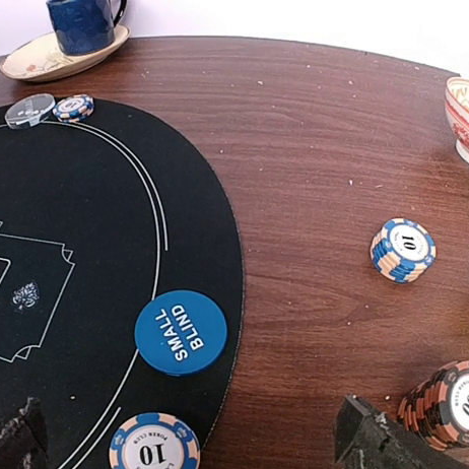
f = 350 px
[request] Do you know how wide the blue disc at <180, 332> is? I need it in m. Roughly is fine.
[reply] 0.05 m
[request] dist the chip at <155, 447> to the blue disc at <180, 332>? I need it in m. Roughly is fine.
[reply] 0.06 m
[request] How far away from the viewer does the chip at <155, 447> sit? I need it in m. Roughly is fine.
[reply] 0.13 m
